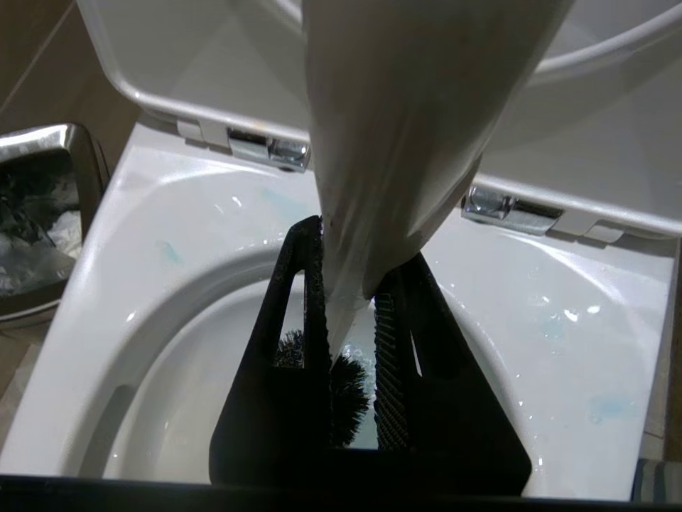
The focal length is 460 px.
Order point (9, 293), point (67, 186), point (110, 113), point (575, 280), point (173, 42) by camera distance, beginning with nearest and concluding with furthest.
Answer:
1. point (173, 42)
2. point (575, 280)
3. point (9, 293)
4. point (67, 186)
5. point (110, 113)

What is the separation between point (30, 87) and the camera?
571mm

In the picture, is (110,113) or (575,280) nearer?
(575,280)

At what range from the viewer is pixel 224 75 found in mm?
280

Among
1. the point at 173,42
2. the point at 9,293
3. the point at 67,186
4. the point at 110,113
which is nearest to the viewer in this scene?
the point at 173,42

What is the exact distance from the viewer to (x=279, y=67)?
10.38 inches

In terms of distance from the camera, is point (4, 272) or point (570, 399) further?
point (4, 272)

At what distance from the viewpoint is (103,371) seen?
0.978 feet

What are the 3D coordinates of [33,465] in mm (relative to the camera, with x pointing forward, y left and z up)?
(273, 197, -134)

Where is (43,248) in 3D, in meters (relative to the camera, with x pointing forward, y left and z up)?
(0.529, 0.366, 0.009)

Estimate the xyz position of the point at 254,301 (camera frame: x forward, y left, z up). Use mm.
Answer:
(385, 74, -38)

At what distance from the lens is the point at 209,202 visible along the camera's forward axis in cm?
33.8

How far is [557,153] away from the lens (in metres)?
0.27

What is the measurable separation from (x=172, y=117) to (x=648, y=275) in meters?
0.36

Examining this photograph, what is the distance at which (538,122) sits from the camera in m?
0.25

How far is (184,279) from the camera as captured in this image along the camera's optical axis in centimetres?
32.1

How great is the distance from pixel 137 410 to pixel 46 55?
1.690ft

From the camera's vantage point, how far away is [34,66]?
569 millimetres

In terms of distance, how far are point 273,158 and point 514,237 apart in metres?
0.18

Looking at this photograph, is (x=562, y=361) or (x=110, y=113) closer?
(x=562, y=361)

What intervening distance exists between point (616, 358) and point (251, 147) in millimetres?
287

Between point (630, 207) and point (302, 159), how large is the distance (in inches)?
8.41

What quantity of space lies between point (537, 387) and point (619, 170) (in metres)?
0.14
